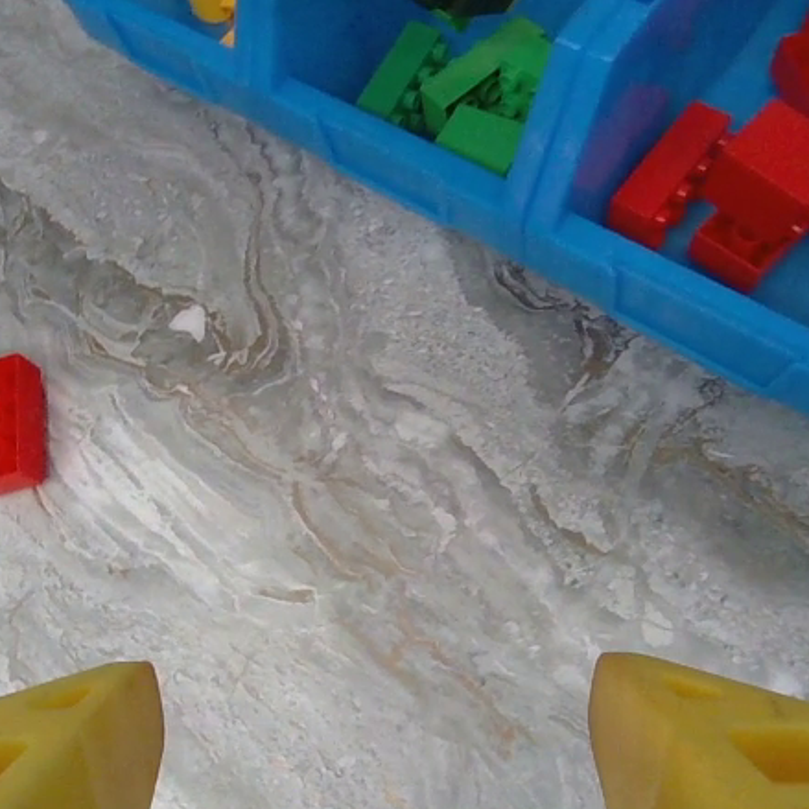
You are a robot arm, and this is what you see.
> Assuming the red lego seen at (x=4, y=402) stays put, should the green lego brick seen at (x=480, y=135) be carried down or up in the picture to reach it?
down
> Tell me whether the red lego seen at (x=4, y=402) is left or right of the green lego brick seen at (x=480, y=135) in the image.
left
